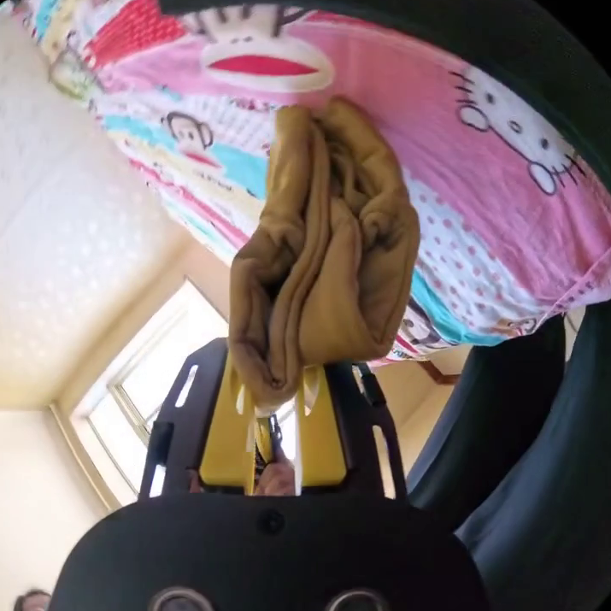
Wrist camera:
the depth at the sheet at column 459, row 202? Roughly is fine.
15 cm
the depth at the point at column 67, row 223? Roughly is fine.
84 cm
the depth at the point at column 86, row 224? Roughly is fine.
95 cm
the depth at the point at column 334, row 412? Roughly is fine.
7 cm
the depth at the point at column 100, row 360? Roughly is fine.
149 cm
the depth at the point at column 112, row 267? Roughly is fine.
129 cm
